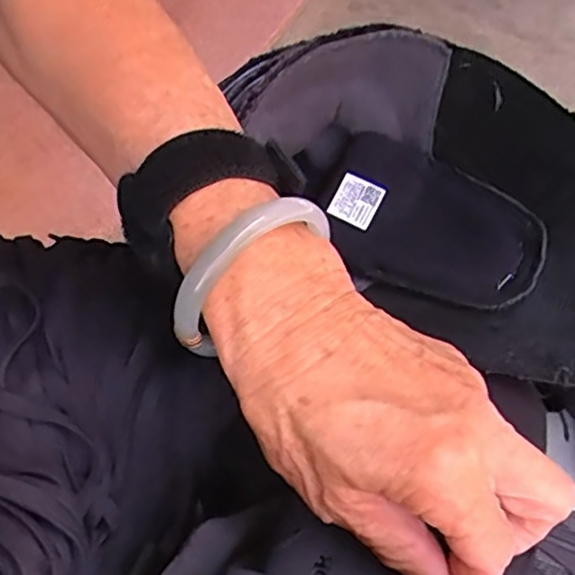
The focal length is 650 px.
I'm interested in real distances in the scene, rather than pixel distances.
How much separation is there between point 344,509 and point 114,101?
0.520 feet

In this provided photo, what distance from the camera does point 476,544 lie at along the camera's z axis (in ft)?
0.622

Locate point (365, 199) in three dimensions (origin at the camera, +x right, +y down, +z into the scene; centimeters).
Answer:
(4.6, -5.1, 38.5)

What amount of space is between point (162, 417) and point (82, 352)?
0.151 ft

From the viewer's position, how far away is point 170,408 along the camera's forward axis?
29.2cm

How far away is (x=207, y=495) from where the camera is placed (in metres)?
0.298

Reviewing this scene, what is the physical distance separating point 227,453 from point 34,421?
8.3 centimetres

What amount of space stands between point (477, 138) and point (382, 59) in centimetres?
7.0

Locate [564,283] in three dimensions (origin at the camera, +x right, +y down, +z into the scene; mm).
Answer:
(148, -2, 336)

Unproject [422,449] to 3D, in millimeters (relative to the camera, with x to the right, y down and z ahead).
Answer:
(39, 47, 182)

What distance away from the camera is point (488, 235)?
355 millimetres

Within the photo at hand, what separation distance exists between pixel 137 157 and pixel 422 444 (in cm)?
13.5

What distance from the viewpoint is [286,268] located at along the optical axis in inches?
8.34

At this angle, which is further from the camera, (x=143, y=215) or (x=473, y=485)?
(x=143, y=215)

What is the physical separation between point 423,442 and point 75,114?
0.173 meters

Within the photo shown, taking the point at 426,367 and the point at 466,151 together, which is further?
the point at 466,151

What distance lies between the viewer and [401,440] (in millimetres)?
185

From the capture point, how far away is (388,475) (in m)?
0.185

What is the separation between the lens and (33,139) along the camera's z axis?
1001mm

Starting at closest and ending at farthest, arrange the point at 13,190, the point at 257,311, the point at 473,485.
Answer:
the point at 473,485 < the point at 257,311 < the point at 13,190

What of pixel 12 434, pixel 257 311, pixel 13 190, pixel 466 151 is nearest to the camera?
pixel 257 311

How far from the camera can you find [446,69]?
36.4cm
